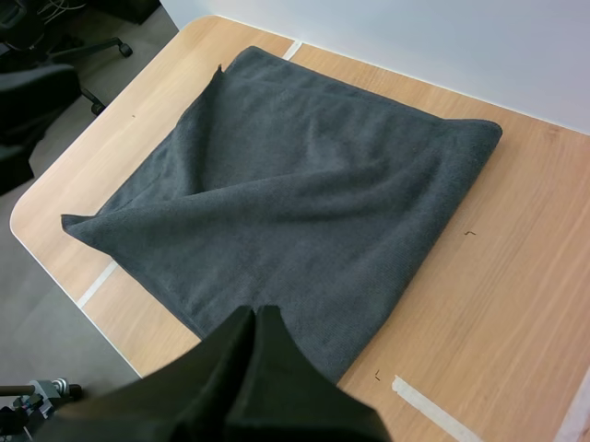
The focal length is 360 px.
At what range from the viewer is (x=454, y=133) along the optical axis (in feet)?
1.206

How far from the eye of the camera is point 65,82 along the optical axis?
22.5 cm

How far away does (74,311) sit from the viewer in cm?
122.9

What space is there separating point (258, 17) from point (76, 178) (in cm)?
34.9

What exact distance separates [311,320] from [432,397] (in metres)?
0.119

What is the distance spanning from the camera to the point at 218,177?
43.2 centimetres

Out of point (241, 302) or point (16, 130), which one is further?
point (241, 302)

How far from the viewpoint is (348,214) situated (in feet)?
1.212

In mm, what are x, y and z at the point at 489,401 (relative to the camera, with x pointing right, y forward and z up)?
(150, 279, -140)

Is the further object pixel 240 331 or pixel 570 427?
pixel 570 427

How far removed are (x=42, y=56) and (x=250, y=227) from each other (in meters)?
1.989

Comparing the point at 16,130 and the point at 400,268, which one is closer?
the point at 16,130

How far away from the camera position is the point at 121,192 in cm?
46.6

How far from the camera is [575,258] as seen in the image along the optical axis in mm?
305

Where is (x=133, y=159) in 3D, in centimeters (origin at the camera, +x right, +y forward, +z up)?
(-22.8, 48.9, 8.9)

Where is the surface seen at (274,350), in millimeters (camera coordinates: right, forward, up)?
(-6, 83, -29)

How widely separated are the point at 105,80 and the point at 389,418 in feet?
6.649

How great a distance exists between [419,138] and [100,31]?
2.241m

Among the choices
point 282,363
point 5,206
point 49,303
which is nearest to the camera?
point 282,363

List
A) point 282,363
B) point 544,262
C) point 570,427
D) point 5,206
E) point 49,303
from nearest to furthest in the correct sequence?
point 282,363
point 570,427
point 544,262
point 49,303
point 5,206

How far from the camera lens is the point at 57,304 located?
4.139ft

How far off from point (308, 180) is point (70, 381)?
3.902ft

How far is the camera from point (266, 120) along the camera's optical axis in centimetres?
44.9
